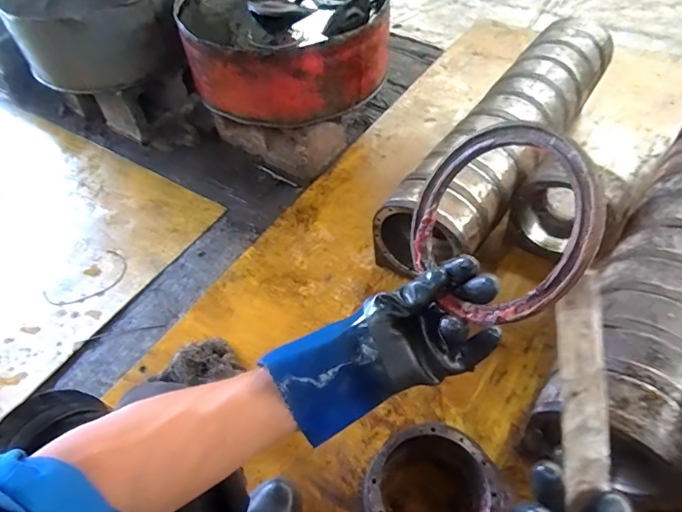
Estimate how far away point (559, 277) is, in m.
0.35
